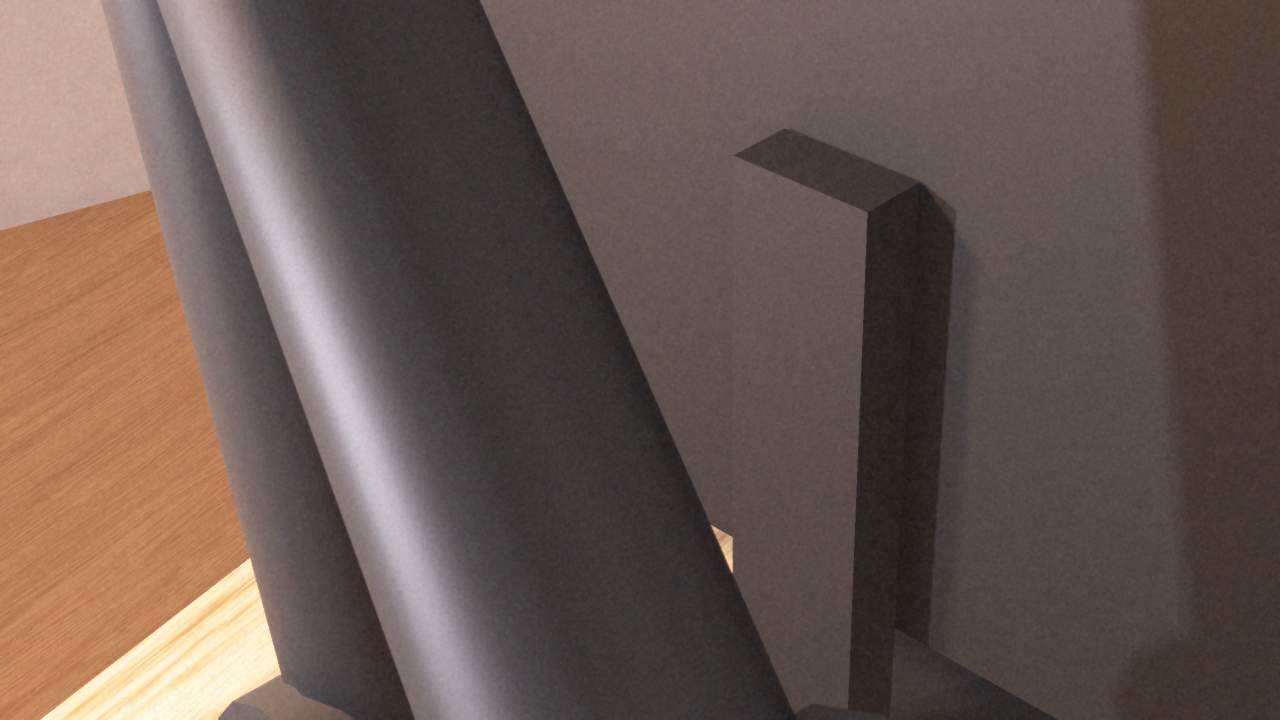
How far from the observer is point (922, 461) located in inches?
29.10

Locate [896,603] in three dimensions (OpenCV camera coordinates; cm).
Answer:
(9.1, 8.6, 78.0)

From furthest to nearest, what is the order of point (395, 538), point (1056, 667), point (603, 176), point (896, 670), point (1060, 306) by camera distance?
point (896, 670), point (603, 176), point (1056, 667), point (1060, 306), point (395, 538)

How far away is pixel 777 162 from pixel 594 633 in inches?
16.10

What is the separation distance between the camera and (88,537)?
2385mm

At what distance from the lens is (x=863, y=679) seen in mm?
781

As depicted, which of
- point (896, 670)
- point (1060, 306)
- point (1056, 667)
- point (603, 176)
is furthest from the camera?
point (896, 670)

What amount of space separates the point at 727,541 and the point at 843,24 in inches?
14.16

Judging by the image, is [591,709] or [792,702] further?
[792,702]

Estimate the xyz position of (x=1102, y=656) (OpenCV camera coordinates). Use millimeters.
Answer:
(150, 96, 717)

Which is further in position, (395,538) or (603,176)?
(603,176)

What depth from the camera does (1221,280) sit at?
0.620 m

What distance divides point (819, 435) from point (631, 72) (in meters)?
0.143

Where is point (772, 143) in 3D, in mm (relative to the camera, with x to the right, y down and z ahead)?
(43, -69, 709)

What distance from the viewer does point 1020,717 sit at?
34.44 inches

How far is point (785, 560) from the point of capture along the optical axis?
30.34 inches

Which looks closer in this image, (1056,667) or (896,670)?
(1056,667)

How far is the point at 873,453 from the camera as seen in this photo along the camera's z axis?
0.727 m

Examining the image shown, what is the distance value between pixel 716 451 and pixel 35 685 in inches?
60.37

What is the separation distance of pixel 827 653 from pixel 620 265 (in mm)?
160

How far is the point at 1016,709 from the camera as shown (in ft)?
2.883

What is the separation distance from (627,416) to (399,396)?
0.034 m

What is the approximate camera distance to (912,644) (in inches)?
35.94
